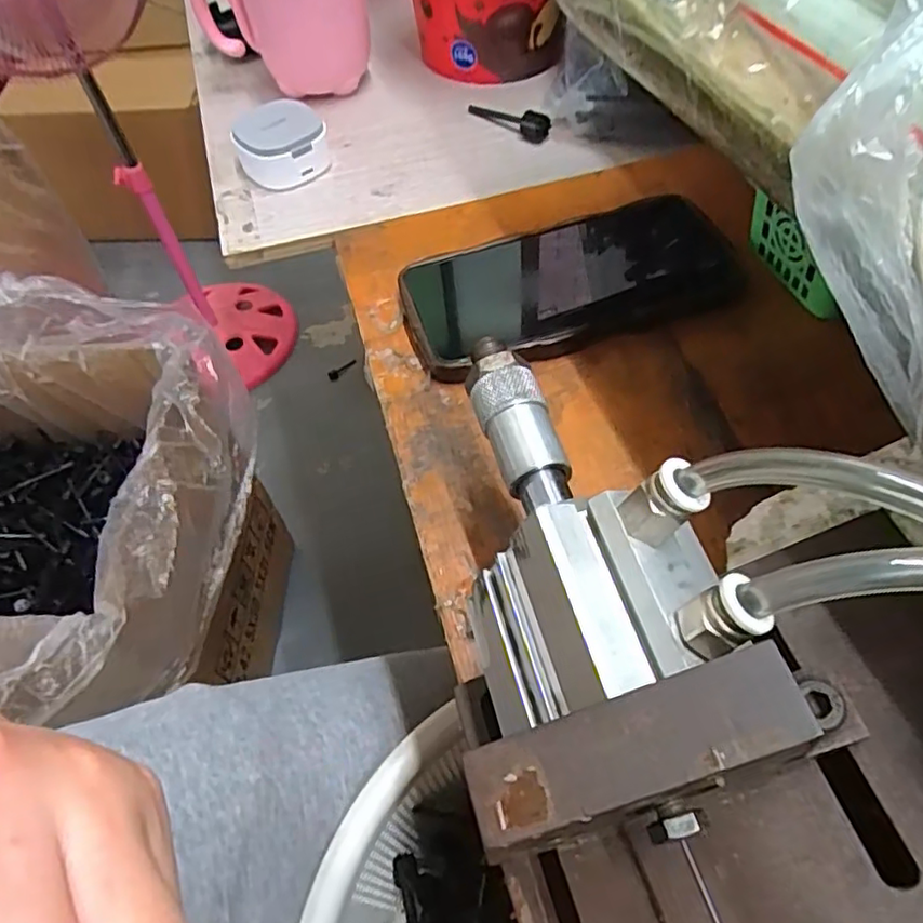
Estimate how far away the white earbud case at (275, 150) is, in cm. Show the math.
Opposite edges: (233, 145), (328, 145)
True span ≈ 5.9 cm
Span in the image = 328 - 233 = 95 px
Focal length ≈ 670 px
Depth = focal length * true span / span in the image = 670 * 5.9 / 95 = 41.6 cm
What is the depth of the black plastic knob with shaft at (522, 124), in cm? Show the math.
Opposite edges: (467, 108), (549, 131)
True span ≈ 5.6 cm
Span in the image = sqrt((549 - 467)^2 + (131 - 108)^2) = 85 px
Depth = focal length * true span / span in the image = 670 * 5.6 / 85 = 44.1 cm
